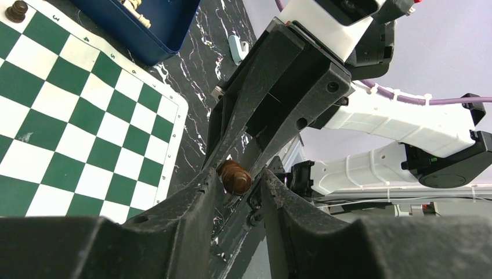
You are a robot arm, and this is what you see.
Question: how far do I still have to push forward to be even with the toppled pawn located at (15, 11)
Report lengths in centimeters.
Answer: About 18.7 centimeters.

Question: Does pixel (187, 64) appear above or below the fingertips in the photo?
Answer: Above.

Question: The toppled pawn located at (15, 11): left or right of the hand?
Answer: Left.

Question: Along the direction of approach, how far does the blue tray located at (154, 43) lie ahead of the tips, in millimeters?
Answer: About 257 millimeters.

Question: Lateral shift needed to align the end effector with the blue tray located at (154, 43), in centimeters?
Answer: Left by 12.3 centimeters.

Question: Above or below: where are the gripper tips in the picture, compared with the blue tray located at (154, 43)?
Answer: Below.

